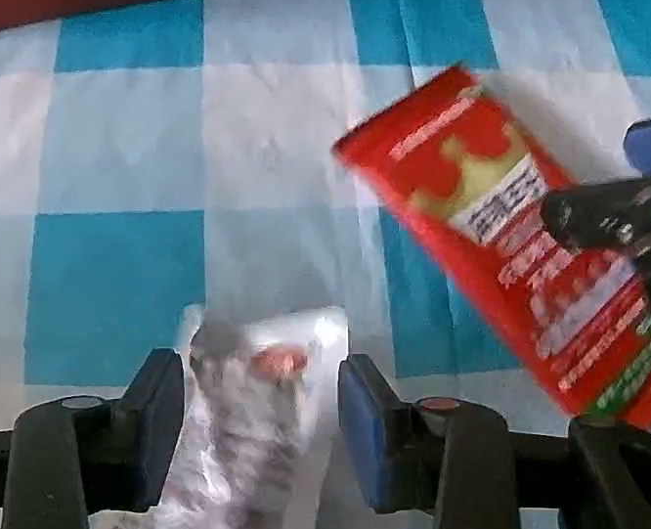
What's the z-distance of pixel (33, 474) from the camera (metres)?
0.080 metres

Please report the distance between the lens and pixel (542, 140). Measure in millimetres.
254 millimetres

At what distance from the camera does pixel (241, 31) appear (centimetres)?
25.7 centimetres

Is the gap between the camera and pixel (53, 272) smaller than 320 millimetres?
yep

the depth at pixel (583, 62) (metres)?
0.271 metres

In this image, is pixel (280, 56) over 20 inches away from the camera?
nope

